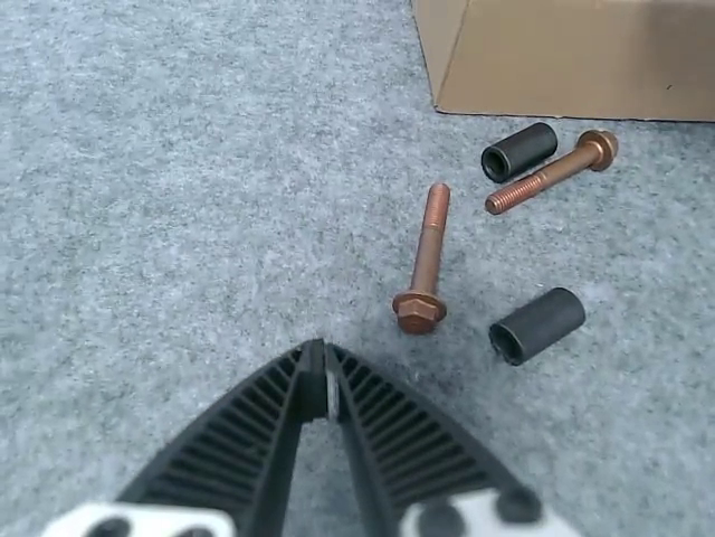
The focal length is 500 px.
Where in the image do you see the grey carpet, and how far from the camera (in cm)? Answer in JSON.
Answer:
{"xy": [169, 168], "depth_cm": 22.8}

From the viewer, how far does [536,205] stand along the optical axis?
0.787 ft

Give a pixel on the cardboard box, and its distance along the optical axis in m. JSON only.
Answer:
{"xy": [581, 57], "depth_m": 0.239}

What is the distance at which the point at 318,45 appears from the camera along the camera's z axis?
0.928 ft

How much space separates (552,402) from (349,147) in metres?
0.145

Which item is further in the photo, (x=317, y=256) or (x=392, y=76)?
(x=392, y=76)

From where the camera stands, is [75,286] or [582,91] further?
[582,91]

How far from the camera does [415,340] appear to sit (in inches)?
7.78

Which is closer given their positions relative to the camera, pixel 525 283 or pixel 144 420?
pixel 144 420

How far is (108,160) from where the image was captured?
0.226m

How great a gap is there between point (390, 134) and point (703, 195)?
161mm

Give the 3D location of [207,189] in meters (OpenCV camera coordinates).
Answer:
(-0.066, -0.035, 0.224)

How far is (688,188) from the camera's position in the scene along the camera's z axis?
0.841 feet

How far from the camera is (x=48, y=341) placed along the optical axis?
182 millimetres

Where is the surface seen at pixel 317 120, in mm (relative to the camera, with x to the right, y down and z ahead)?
(-19, -74, 253)

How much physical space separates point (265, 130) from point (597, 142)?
162 mm

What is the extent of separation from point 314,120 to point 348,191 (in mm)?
47

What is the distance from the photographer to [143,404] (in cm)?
17.5

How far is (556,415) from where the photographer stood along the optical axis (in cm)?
18.9

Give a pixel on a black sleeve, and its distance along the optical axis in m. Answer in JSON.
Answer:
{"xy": [536, 324], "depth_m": 0.189}
